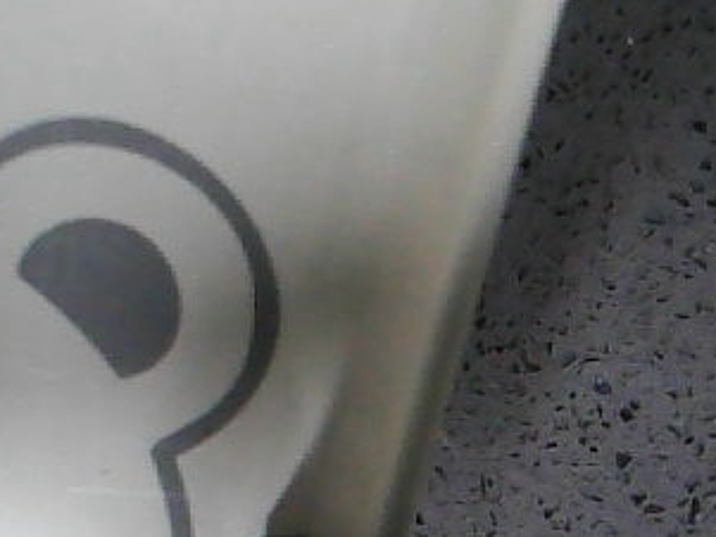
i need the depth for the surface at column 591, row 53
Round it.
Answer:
21 cm.
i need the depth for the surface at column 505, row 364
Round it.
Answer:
21 cm.
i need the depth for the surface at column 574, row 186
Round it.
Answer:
21 cm.
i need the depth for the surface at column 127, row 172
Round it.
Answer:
12 cm.
